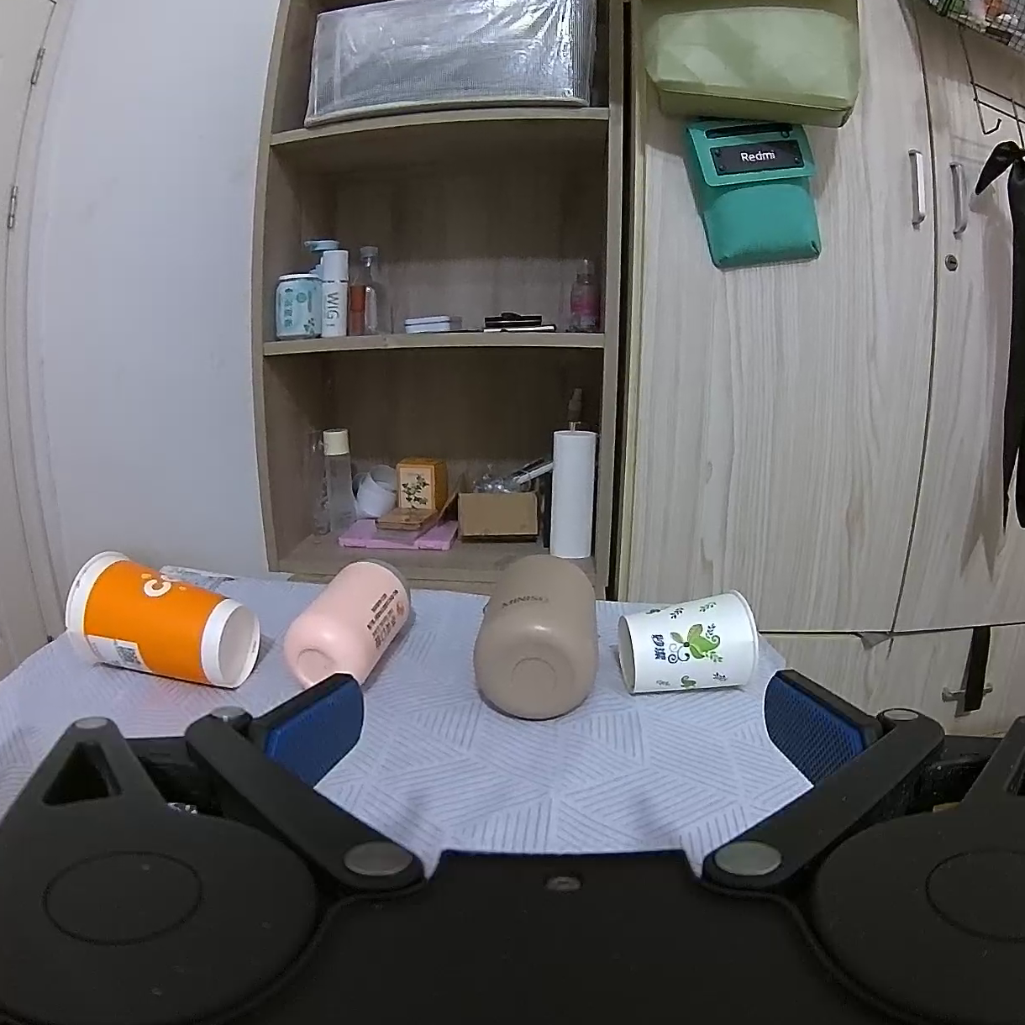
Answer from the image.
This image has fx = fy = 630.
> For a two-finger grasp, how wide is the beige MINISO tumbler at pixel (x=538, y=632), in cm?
I'd put it at 6.9 centimetres.
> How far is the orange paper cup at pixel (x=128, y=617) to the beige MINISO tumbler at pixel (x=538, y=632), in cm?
About 28.0 centimetres apart.
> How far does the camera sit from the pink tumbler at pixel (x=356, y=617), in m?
Around 0.382 metres.
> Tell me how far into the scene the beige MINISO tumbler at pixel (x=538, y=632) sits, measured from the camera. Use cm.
The beige MINISO tumbler at pixel (x=538, y=632) sits about 34.9 centimetres away.
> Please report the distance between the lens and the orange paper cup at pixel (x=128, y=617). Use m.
Roughly 0.345 metres from the viewpoint.
